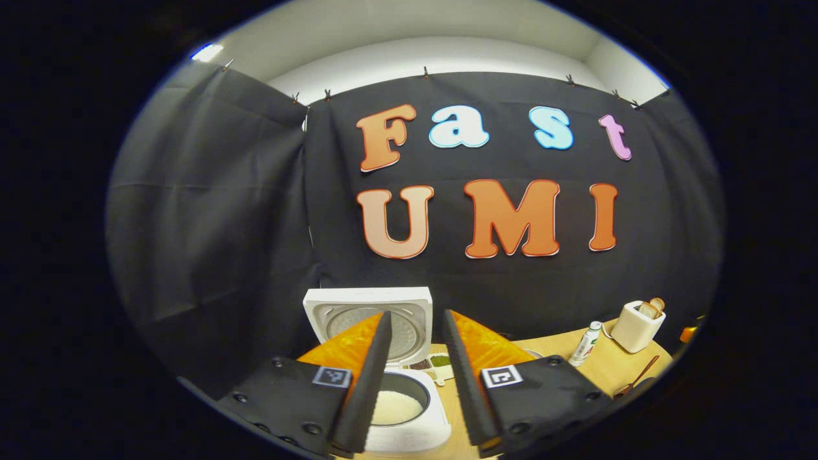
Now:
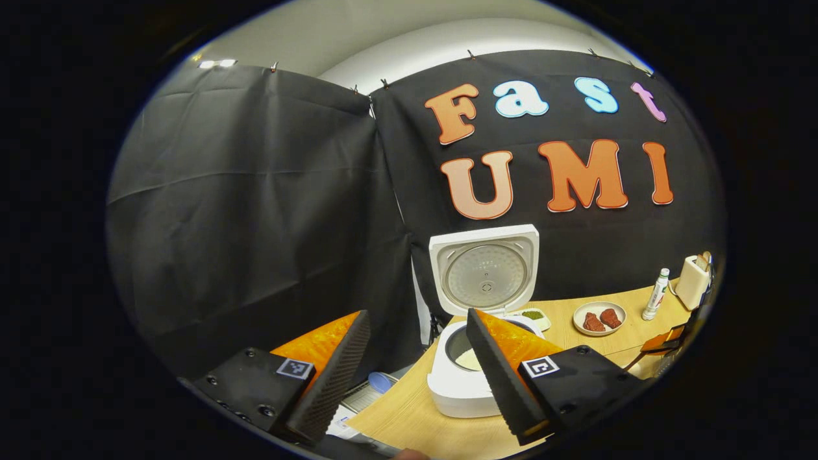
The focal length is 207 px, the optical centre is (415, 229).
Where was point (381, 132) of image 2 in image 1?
[306, 149]
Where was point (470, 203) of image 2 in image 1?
[382, 239]
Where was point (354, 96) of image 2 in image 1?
[290, 106]
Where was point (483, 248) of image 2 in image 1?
[363, 312]
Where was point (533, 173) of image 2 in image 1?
[455, 214]
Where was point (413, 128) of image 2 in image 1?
[339, 148]
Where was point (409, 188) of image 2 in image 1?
[322, 214]
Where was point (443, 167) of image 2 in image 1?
[359, 197]
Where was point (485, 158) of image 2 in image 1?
[404, 192]
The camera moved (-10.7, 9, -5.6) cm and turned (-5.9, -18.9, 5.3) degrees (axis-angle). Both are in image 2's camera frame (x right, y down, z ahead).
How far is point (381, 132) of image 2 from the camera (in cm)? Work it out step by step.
Same point in image 1: (306, 149)
Lens distortion: too large to triangulate
Depth ≈ 110.8 cm
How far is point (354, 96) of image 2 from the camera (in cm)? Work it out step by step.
Same point in image 1: (290, 106)
Lens distortion: too large to triangulate
Depth ≈ 96.4 cm
